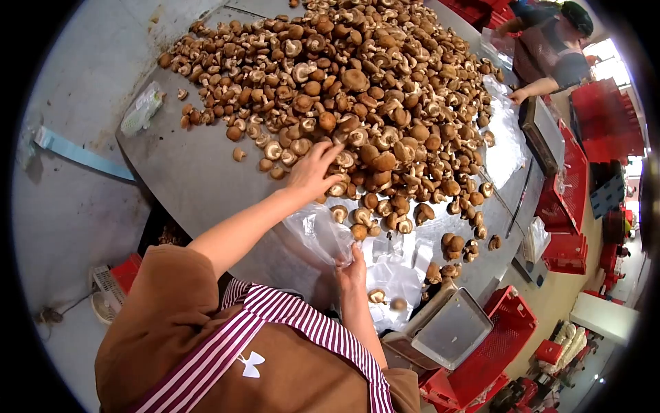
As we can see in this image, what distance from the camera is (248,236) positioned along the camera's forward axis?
1.240ft

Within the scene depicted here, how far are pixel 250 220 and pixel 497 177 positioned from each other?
0.85 meters

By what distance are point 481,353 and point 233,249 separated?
135.5 cm

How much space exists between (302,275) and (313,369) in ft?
1.25

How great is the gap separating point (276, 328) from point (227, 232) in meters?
0.20

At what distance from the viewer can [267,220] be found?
15.66 inches

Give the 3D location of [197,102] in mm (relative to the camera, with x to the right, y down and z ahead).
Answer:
(-481, -363, 559)

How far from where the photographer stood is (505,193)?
658 millimetres

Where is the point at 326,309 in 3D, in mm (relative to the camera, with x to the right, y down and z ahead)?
(-27, 315, 592)

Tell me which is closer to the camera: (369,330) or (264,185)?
(369,330)

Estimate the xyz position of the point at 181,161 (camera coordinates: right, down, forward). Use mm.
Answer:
(-508, -147, 554)

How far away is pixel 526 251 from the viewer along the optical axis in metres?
1.39

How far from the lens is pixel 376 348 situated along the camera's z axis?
0.39m

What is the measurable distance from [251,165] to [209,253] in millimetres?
320

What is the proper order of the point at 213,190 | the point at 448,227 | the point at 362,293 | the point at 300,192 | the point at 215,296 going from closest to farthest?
the point at 215,296 → the point at 300,192 → the point at 362,293 → the point at 213,190 → the point at 448,227

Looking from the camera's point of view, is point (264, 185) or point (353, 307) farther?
point (264, 185)

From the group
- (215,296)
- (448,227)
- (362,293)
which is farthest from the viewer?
(448,227)

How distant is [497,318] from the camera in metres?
0.87

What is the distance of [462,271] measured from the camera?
0.64m

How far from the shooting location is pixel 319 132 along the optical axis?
1.781 feet

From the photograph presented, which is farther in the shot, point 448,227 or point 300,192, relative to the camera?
point 448,227

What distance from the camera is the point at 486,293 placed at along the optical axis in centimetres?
65.4

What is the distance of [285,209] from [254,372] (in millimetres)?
302
